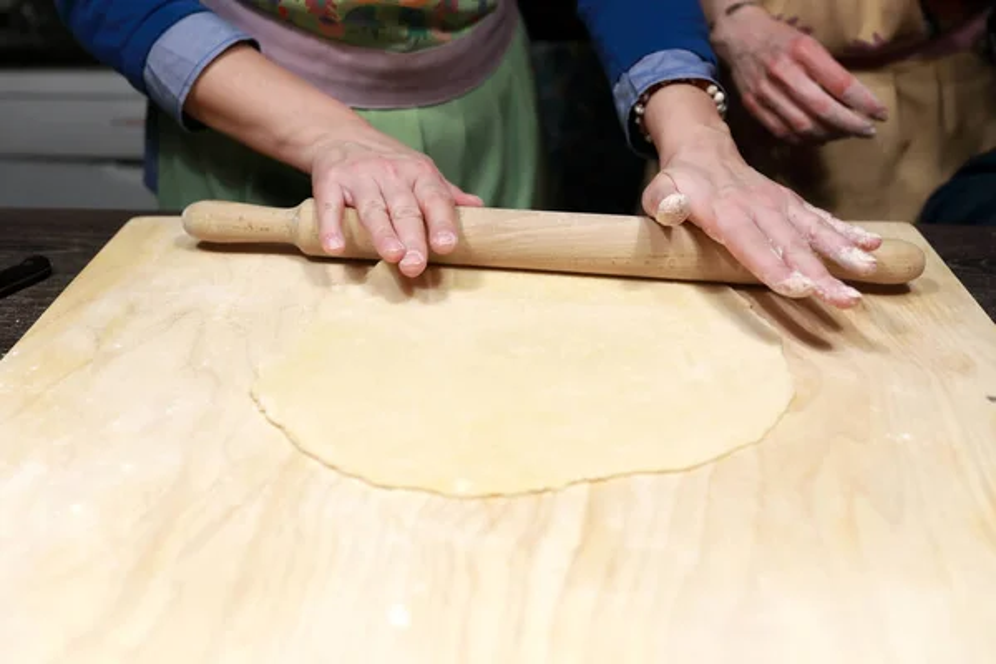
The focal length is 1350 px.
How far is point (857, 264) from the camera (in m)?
0.840
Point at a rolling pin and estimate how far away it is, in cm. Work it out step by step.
Position in the image: (537, 244)
Opposite edges: (183, 219), (920, 269)
Apparent size = √((920 − 183)² + (269 − 219)²) = 739 px
True size ≈ 48.5 cm
Distance from the camera = focal length × true size ÷ apparent size = 1350 × 48.5 ÷ 739 = 88.6 cm
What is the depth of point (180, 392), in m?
0.788
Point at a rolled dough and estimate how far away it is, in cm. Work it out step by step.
Position in the image: (527, 379)
Opposite edges: (258, 389), (786, 374)
Apparent size = √((786 − 258)² + (389 − 374)²) = 528 px
True size ≈ 31.0 cm
Distance from the camera = focal length × true size ÷ apparent size = 1350 × 31.0 ÷ 528 = 79.3 cm
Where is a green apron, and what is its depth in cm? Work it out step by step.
Position in the image: (437, 131)
Opposite edges: (158, 175), (537, 128)
Apparent size = √((537 − 158)² + (175 − 128)²) = 382 px
True size ≈ 30.4 cm
Distance from the camera = focal length × true size ÷ apparent size = 1350 × 30.4 ÷ 382 = 107.4 cm
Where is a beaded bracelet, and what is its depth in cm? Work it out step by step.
Position in the image: (656, 87)
Opposite edges: (633, 112), (721, 90)
Apparent size = √((721 − 633)² + (112 − 90)²) = 91 px
True size ≈ 6.7 cm
Distance from the camera = focal length × true size ÷ apparent size = 1350 × 6.7 ÷ 91 = 99.4 cm
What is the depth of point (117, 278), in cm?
91.2
